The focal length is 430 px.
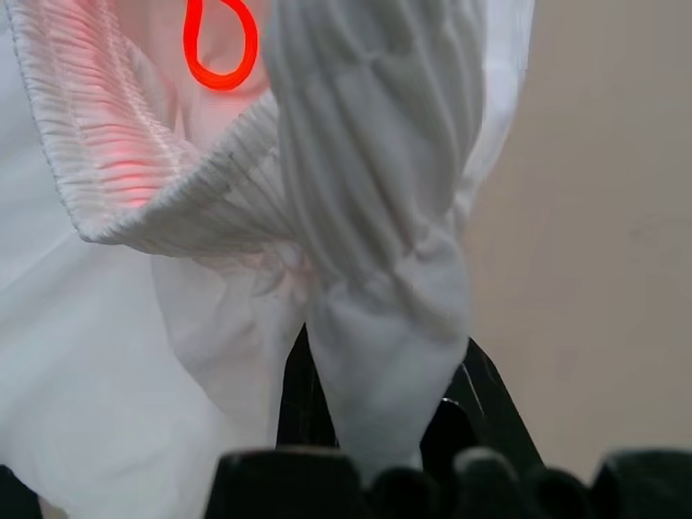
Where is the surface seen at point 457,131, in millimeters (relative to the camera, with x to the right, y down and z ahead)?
(17, -19, 63)

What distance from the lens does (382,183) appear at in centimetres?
6.2

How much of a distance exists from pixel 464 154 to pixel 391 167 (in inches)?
0.58

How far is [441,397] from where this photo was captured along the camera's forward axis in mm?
63

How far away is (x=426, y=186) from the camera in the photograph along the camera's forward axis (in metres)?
0.064

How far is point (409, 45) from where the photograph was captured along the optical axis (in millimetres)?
55

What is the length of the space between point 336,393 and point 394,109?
0.042m

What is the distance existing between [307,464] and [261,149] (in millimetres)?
47

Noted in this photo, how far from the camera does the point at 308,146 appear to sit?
0.065 meters

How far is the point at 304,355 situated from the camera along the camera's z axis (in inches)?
2.74

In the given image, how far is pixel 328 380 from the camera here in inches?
2.61

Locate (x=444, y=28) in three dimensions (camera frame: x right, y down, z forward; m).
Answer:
(0.014, -0.030, 0.055)

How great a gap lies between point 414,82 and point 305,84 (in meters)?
0.015

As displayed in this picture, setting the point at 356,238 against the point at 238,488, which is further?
the point at 356,238

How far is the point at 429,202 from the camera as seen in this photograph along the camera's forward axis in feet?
0.216

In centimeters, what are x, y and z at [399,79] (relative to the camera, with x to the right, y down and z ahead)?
(0.8, -2.4, 5.7)

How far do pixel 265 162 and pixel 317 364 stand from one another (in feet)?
0.111

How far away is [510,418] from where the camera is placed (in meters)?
0.061
